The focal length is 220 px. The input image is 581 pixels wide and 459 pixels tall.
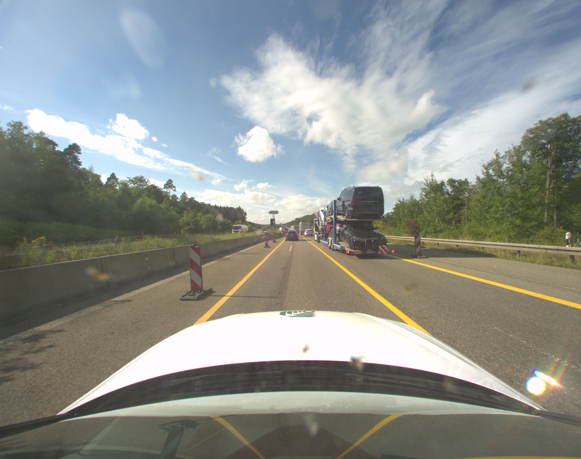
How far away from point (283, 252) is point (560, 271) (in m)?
12.2

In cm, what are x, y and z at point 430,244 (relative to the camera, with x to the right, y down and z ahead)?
(1057, 127, 1695)

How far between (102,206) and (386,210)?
5836 cm

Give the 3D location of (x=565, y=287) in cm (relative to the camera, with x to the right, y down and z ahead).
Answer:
(667, 144, 534)

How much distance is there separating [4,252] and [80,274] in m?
1.53

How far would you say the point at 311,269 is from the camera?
8.44 metres

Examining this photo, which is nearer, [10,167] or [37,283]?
[37,283]

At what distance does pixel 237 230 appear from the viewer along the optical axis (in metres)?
67.2

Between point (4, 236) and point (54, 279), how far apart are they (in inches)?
1079

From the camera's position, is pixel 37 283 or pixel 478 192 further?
pixel 478 192

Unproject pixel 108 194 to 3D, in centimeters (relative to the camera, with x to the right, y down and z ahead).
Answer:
(-4610, -816, 5374)

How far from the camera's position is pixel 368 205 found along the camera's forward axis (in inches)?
448

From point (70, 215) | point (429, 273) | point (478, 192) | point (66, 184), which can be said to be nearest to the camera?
point (429, 273)

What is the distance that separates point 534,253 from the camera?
415 inches

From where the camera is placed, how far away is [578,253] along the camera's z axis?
26.3 feet

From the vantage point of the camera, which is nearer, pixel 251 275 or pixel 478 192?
pixel 251 275

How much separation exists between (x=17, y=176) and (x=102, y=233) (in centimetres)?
1731

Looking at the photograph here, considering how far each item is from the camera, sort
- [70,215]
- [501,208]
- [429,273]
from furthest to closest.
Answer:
[70,215], [501,208], [429,273]

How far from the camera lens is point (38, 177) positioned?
3782cm

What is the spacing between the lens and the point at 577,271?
23.6ft

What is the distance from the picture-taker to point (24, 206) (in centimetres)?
2988

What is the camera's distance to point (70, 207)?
127 ft

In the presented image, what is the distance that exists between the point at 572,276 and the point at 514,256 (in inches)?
199
